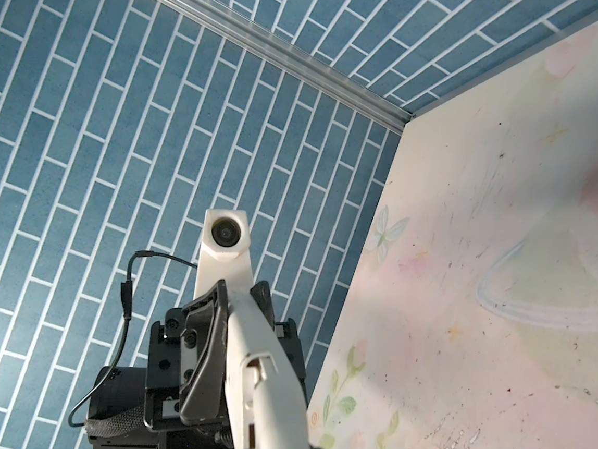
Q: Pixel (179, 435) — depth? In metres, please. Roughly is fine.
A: 0.29 metres
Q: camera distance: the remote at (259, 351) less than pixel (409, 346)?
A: yes
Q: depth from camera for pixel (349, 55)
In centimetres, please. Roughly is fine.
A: 67 centimetres
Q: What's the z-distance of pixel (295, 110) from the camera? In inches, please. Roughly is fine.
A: 29 inches
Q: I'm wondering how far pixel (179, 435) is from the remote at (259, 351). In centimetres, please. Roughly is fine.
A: 24 centimetres
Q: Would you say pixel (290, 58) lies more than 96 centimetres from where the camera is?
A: no
